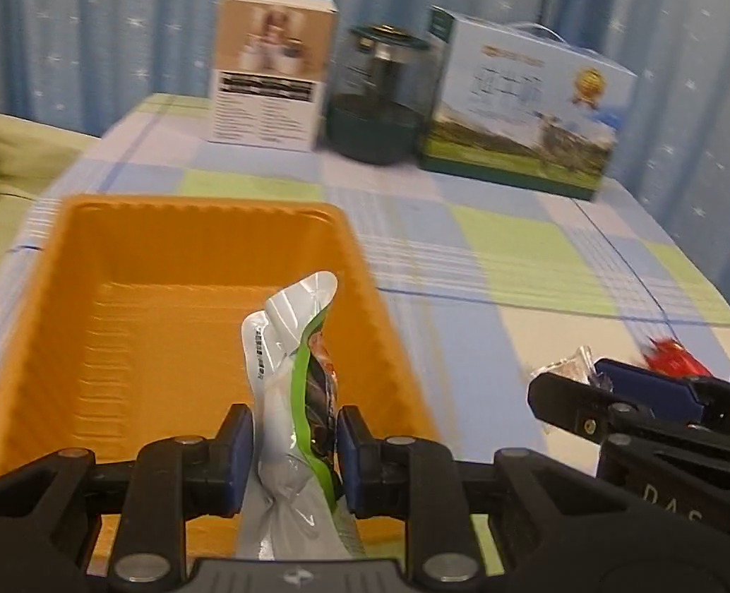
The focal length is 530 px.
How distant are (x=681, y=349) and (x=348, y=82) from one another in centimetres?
46.3

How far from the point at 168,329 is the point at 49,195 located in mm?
226

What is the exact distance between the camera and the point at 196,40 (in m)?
0.896

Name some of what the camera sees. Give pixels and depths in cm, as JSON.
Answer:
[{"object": "crinkled silver-and-green foil pouch", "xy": [294, 351], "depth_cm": 14.7}, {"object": "tray", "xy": [170, 238], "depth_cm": 36.6}, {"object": "table", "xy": [523, 266], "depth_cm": 52.4}]

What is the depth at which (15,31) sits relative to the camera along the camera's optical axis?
937mm

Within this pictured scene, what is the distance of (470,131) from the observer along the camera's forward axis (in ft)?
2.087

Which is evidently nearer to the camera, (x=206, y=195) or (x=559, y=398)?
(x=559, y=398)

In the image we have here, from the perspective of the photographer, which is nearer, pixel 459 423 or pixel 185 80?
pixel 459 423

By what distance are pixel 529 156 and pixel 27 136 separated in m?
0.988

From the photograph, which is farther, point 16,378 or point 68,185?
point 68,185

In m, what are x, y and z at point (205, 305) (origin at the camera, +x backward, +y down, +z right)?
(-0.375, 0.007, -0.116)

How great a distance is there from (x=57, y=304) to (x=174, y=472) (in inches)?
9.56

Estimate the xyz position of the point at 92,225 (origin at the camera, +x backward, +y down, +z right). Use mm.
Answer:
(-340, -51, -194)

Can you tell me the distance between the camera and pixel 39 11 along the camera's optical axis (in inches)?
34.93

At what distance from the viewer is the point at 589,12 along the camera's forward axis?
752mm

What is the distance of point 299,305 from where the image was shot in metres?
0.156

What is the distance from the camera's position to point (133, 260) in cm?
36.3

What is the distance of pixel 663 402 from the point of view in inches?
7.12
